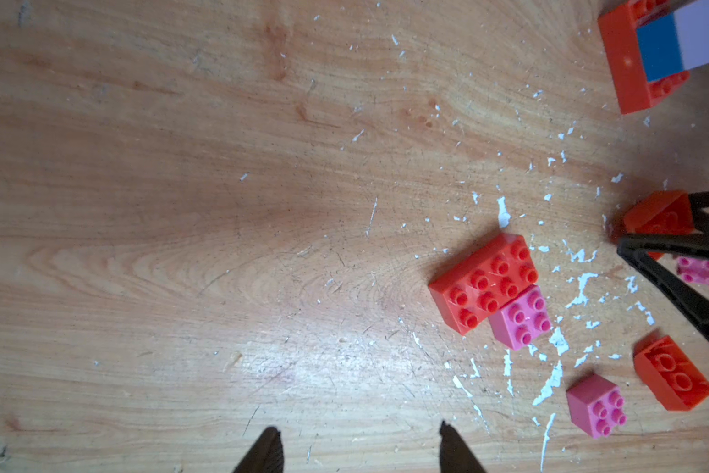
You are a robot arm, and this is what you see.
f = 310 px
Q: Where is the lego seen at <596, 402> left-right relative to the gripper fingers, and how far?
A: 18.3 centimetres to the right.
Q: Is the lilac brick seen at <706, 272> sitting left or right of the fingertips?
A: Right.
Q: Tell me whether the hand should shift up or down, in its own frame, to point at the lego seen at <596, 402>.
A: Down.
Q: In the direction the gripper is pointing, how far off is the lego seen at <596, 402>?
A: Approximately 10.3 centimetres.
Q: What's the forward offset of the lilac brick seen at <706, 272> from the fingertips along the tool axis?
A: Approximately 14.8 centimetres.
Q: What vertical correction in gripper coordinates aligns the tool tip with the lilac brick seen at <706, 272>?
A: 2.3 centimetres down.
